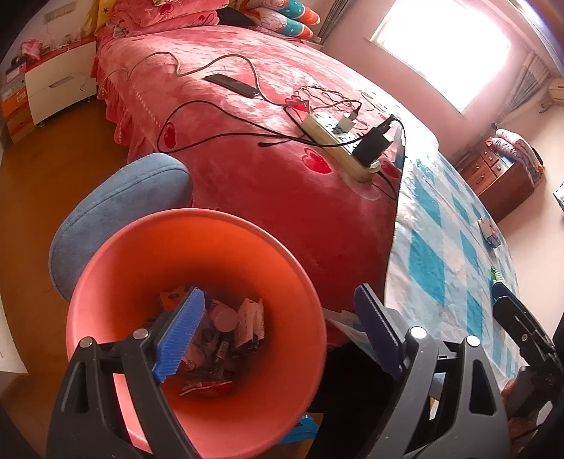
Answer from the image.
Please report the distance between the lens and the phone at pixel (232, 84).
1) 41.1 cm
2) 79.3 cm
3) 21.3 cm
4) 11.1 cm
1)
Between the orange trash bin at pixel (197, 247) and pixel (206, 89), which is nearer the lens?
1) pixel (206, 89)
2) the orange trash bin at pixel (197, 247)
2)
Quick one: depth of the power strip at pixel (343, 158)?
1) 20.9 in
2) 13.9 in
2)
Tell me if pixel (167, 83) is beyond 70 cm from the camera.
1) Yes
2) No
2)
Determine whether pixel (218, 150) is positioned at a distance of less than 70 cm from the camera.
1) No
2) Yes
2)
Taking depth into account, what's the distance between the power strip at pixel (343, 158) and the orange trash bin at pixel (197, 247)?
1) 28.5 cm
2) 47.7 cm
1)
